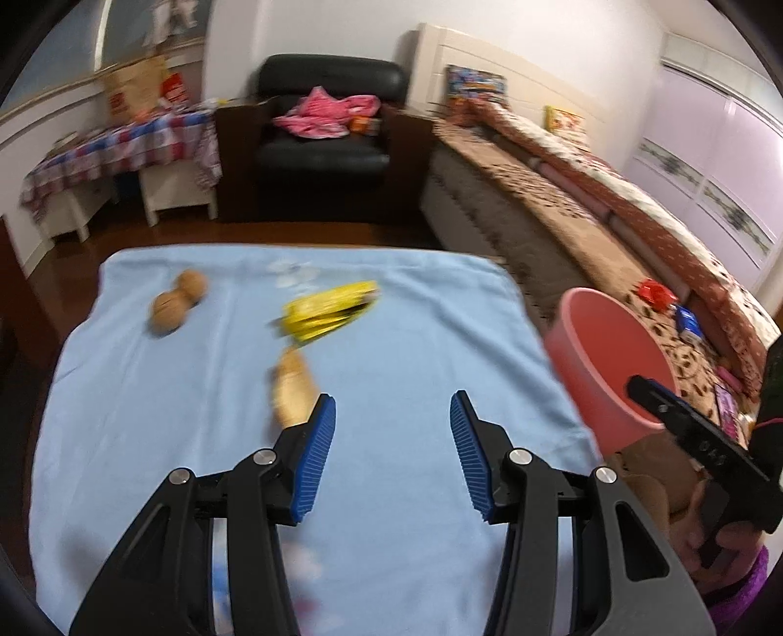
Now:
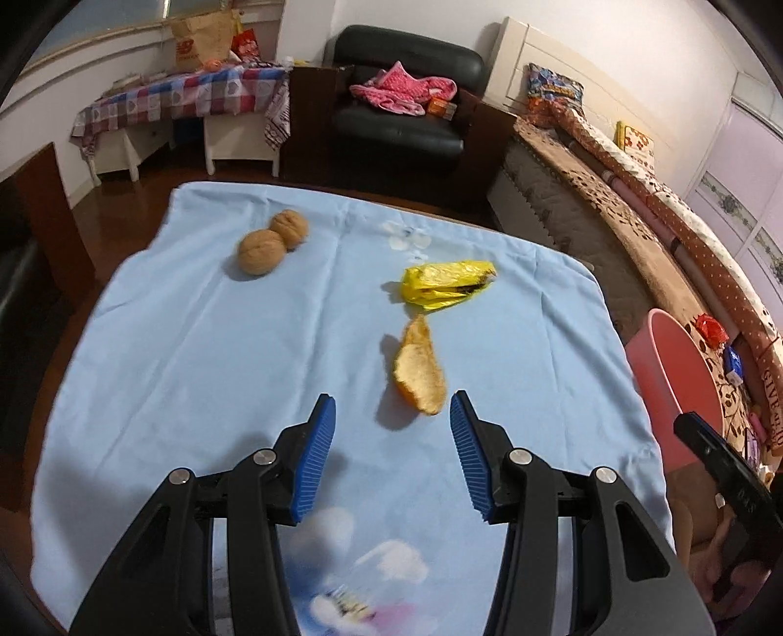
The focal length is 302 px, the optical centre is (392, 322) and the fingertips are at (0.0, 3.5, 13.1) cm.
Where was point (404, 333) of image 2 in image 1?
[280, 364]
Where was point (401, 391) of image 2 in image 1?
[280, 416]
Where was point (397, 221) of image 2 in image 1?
[287, 259]
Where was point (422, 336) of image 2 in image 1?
[295, 365]
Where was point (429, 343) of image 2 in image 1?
[303, 370]
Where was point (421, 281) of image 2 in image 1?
[297, 314]
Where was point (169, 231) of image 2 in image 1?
[102, 301]
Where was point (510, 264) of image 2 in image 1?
[399, 278]
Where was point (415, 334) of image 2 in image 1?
[291, 363]
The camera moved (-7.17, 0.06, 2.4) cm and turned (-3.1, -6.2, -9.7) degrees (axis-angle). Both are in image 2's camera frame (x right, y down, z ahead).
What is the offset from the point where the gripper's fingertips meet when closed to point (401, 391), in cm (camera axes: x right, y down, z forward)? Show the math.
Same point in image 1: (280, 416)
Lens distortion: too large to triangulate
Estimated depth: about 18.8 cm
Right of the camera = (x - centre x) * depth / focal length = (401 - 392) * 18.8 / 302 = 0.6 cm
Down from the camera = (y - centre y) * depth / focal length = (391 - 322) * 18.8 / 302 = 4.3 cm
From the fingertips = (right, down, depth) - fingertips = (0.6, 4.3, 18.8) - (0.0, 3.5, 13.1) = (0.6, 0.8, 5.7) cm
Between the fingers? no
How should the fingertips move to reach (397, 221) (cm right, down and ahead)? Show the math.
Same point in image 1: (287, 259)
Lens distortion: too large to triangulate
Estimated depth: about 29.0 cm
Right of the camera: about 0.5 cm
Down from the camera: about -10.1 cm
From the fingertips = (right, down, depth) - fingertips = (0.5, -10.1, 29.0) - (0.0, 3.5, 13.1) = (0.5, -13.6, 15.9) cm
Between the fingers? no
